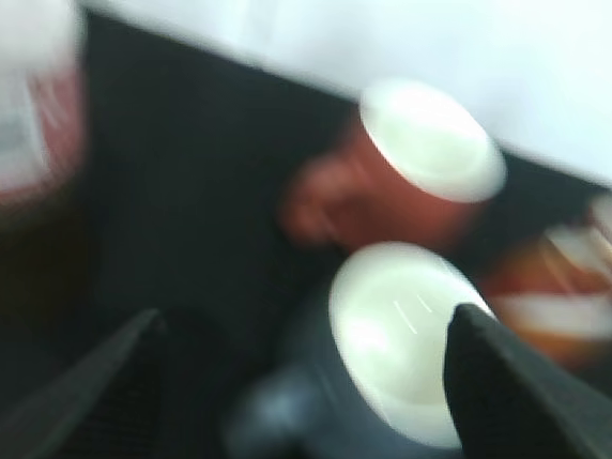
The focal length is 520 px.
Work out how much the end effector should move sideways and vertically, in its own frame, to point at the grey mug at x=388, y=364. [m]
0.028 m right, then 0.045 m down

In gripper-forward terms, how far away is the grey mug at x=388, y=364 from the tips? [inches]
2.0 in

